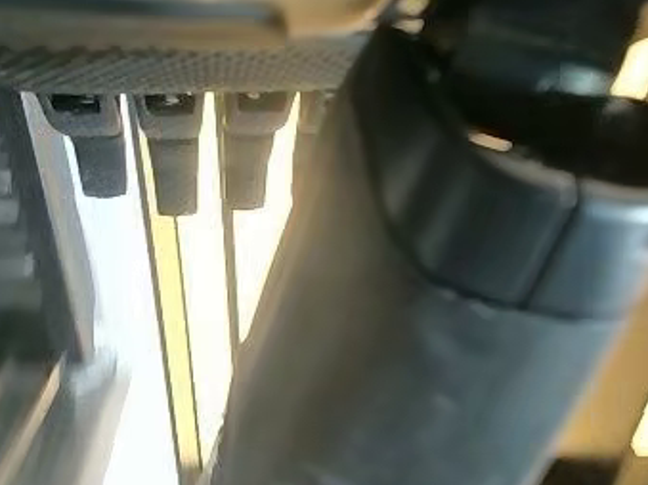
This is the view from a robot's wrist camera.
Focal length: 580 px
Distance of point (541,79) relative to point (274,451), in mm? 44 millimetres
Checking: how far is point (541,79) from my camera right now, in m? 0.054 metres
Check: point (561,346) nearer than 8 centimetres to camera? yes
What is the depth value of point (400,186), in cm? 4.8 centimetres
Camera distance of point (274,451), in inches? 2.4 inches
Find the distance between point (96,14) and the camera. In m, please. 0.055 metres
